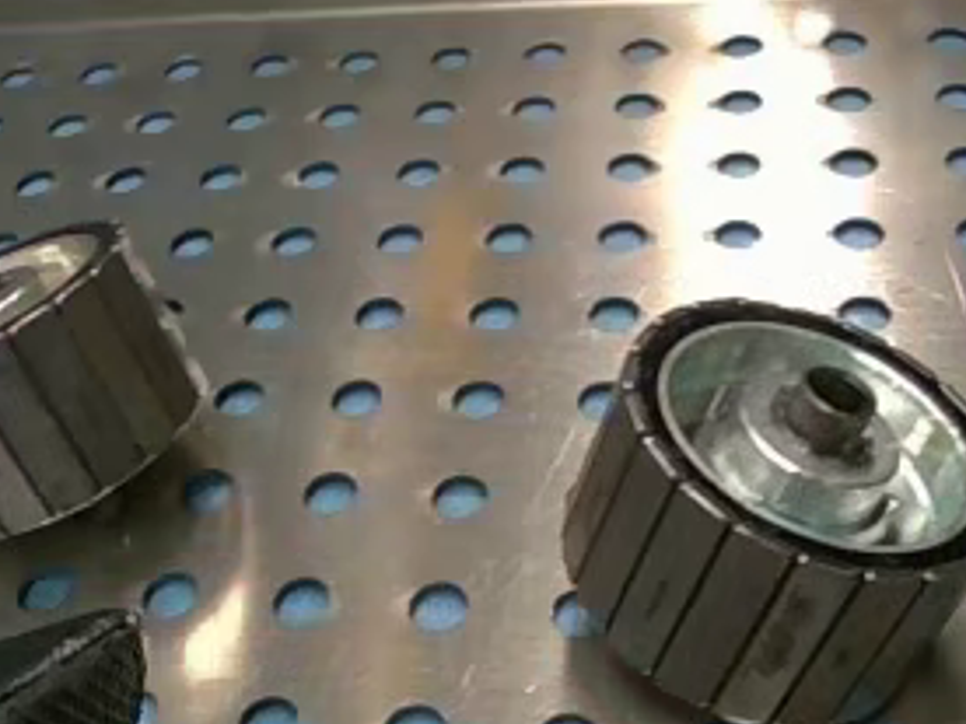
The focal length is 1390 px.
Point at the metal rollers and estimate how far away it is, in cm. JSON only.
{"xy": [789, 512], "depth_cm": 11.8}
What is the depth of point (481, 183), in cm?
19.3
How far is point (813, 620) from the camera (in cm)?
11.9
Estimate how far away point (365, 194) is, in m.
0.195
